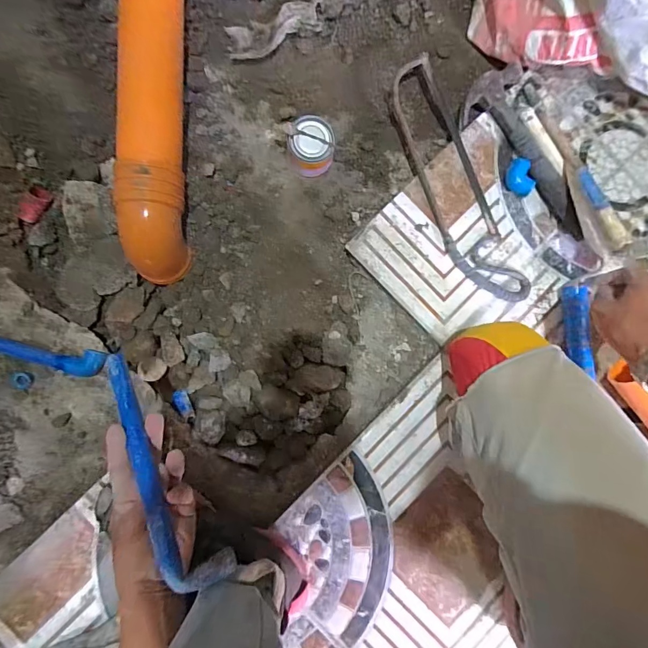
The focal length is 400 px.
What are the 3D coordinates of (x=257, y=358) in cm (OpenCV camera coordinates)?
(-10.2, 5.3, 61.3)

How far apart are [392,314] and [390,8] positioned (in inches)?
19.65

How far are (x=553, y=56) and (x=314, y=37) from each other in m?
0.360

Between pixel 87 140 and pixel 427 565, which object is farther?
pixel 87 140

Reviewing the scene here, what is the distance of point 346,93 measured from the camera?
2.094 feet

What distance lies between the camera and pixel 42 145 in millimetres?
626

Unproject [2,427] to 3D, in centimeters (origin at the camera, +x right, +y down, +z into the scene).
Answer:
(-47.2, 15.2, 58.7)

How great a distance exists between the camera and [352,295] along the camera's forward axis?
619 millimetres

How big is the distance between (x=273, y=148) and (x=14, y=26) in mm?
433

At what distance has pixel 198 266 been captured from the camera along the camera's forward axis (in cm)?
62.2

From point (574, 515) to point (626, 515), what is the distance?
43 mm

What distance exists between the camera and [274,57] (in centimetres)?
63.1

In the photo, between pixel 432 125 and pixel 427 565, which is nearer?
pixel 427 565

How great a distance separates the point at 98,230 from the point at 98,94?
0.723 feet

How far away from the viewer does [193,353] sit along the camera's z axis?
611 mm

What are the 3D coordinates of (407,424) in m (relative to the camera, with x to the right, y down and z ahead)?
(0.120, 0.144, 0.578)

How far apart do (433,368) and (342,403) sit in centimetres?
15.0

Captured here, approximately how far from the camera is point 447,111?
0.605 m

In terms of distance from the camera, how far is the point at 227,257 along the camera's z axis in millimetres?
620

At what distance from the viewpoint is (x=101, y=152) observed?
647 mm
